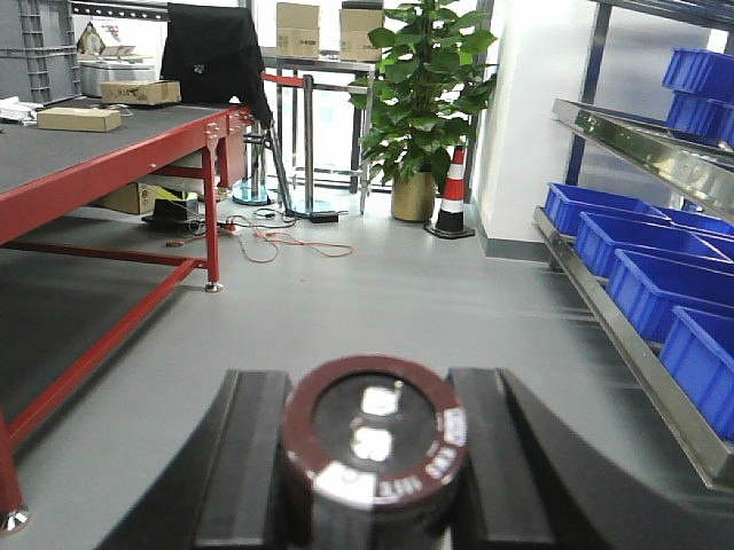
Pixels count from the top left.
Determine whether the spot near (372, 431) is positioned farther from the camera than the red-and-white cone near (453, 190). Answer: No.
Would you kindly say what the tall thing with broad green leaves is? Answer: It is a potted plant.
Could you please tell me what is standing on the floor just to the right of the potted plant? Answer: A traffic cone
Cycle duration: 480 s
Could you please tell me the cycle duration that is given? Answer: 480 s
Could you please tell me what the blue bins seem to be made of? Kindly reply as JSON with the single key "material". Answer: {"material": "plastic"}
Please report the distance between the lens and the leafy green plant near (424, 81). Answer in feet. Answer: About 10.4 feet.
